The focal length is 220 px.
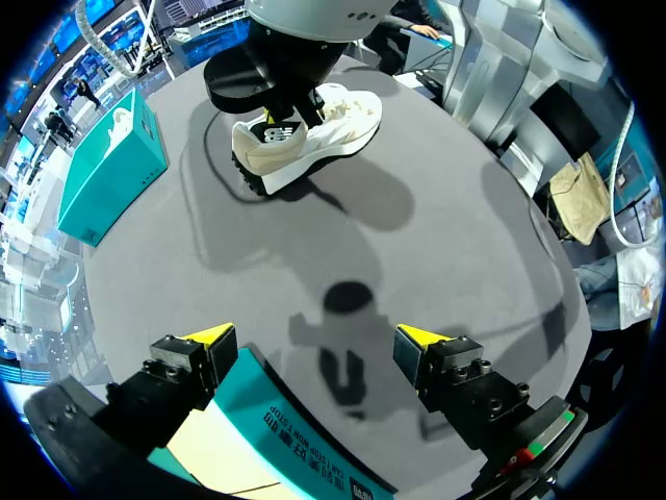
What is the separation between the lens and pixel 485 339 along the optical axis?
0.26 meters

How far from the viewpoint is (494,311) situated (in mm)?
268

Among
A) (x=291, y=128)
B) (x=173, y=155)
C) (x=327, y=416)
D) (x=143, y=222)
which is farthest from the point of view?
(x=173, y=155)

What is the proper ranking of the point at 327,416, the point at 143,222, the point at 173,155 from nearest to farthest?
the point at 327,416
the point at 143,222
the point at 173,155

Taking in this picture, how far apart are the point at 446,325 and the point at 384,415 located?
15.5cm

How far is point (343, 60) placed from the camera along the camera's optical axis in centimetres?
47.9

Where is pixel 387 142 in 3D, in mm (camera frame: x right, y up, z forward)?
(114, 200, 365)

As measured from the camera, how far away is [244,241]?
0.31 meters

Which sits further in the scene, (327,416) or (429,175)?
(429,175)

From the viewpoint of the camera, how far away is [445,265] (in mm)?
294

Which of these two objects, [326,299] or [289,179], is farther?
[289,179]

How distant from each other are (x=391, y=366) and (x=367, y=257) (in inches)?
6.07

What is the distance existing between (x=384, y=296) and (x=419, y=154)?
266 mm

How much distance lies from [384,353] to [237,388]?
18.7 cm

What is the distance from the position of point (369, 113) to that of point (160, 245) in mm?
437

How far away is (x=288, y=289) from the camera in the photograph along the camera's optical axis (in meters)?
0.29

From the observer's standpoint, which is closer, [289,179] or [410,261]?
[410,261]

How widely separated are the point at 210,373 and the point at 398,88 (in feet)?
2.05

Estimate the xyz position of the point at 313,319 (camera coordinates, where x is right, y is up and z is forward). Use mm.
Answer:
(-17, -91, 279)

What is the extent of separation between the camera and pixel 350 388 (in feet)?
0.82

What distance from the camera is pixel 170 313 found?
0.919ft

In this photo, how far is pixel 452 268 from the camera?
0.29 meters

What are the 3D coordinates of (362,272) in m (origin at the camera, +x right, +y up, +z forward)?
(0.049, -0.031, 0.296)
